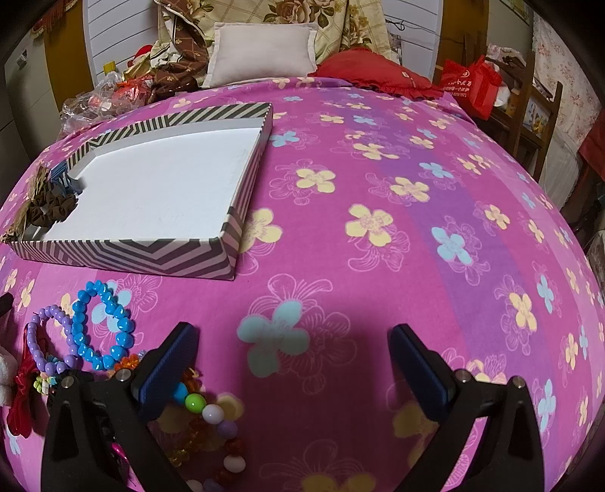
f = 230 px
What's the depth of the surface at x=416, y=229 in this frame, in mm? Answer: about 160 mm
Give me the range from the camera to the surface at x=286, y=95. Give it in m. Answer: about 0.379 m
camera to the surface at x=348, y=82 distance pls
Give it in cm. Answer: about 46.7 cm
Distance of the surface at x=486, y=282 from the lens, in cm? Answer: about 13.1 cm
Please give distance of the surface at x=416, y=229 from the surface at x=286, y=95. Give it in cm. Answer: about 38.9 cm
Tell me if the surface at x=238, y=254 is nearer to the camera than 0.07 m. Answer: nope
